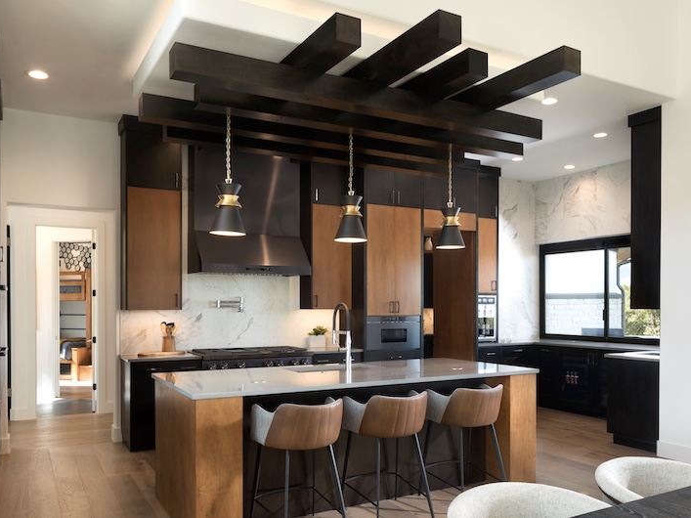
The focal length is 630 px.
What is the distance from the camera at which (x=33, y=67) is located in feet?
16.1

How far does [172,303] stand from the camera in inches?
243

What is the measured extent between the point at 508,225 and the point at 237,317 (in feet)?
12.9

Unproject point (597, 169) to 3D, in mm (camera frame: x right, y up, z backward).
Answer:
(3143, 1115, -7709)

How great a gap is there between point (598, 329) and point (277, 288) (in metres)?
4.10

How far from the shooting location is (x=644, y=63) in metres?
4.96

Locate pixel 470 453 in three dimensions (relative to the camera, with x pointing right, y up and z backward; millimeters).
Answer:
(940, -1463, -4692)

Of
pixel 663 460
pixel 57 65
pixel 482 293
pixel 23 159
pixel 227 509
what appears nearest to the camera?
pixel 663 460

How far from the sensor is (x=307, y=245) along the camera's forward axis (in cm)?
657

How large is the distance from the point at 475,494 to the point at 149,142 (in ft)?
16.7

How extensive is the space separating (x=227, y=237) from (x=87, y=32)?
2.38m

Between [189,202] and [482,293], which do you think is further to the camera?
[482,293]

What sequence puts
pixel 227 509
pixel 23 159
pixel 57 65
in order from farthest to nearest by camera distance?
pixel 23 159 → pixel 57 65 → pixel 227 509

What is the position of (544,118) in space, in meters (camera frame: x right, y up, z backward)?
(1.83, 1.29, -5.71)

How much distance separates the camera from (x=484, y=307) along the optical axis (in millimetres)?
7685

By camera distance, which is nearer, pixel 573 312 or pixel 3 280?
pixel 3 280

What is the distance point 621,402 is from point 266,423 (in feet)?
12.6

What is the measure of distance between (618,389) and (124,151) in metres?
5.18

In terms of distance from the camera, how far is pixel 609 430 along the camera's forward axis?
5905 mm

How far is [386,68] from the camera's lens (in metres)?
3.74

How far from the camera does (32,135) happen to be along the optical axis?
6.07 meters

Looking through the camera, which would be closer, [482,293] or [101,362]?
[101,362]

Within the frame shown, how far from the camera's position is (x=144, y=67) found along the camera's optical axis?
4.28 meters
